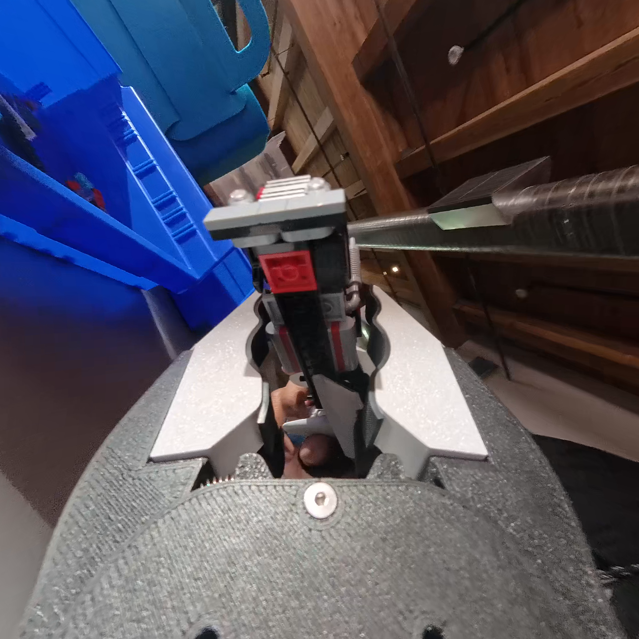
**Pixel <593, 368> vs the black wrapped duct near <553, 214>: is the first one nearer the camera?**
no

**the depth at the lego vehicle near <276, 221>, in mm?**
80 millimeters

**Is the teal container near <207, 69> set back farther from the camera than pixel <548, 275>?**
no

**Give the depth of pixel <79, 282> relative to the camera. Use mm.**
193 millimeters

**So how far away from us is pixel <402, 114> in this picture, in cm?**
344.0 centimeters

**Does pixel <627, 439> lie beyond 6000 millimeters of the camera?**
no

